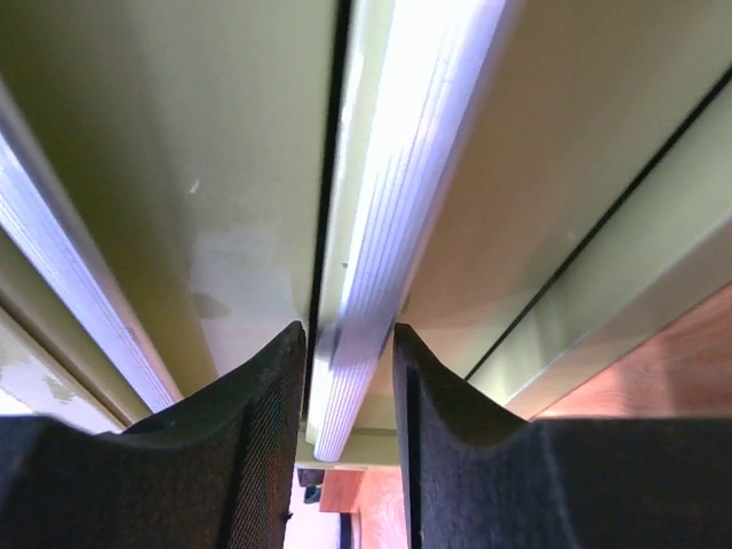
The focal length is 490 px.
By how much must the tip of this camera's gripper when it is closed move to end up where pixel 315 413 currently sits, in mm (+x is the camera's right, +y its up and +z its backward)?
(-15, -35, -40)

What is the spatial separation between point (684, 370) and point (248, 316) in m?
0.11

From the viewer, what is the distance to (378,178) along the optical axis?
0.269ft

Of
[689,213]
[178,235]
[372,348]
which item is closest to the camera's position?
[689,213]

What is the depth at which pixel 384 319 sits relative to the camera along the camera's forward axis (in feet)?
0.39

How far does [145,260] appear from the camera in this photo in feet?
0.39

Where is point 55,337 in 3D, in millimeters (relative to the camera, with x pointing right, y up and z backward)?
(-78, -16, -123)

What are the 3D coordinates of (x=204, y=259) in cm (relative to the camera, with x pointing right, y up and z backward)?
(-3.9, 0.4, -11.9)

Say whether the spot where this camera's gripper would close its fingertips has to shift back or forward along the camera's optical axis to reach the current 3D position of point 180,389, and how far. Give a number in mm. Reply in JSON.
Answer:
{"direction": "forward", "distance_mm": 37}

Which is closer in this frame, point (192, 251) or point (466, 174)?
point (466, 174)

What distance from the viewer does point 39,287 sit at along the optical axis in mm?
109

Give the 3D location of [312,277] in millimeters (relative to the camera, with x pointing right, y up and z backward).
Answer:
(-14, -1, -128)

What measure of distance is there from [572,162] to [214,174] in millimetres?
69

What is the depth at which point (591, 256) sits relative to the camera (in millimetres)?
116

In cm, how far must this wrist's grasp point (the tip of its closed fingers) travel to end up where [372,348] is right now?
1.8

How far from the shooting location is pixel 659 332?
113mm

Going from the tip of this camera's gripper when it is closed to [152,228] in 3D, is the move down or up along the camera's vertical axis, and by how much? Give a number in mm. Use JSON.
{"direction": "up", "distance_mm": 29}

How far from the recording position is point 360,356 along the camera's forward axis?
5.37 inches

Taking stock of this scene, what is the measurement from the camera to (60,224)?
0.288ft

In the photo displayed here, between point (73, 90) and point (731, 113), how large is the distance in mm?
108

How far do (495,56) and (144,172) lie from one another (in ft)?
0.22

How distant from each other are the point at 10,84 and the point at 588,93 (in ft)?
0.30

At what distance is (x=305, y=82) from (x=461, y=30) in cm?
2.9

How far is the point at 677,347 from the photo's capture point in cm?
10.8

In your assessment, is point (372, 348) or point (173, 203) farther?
point (372, 348)

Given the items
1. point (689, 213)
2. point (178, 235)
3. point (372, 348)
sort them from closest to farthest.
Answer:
point (689, 213) < point (178, 235) < point (372, 348)
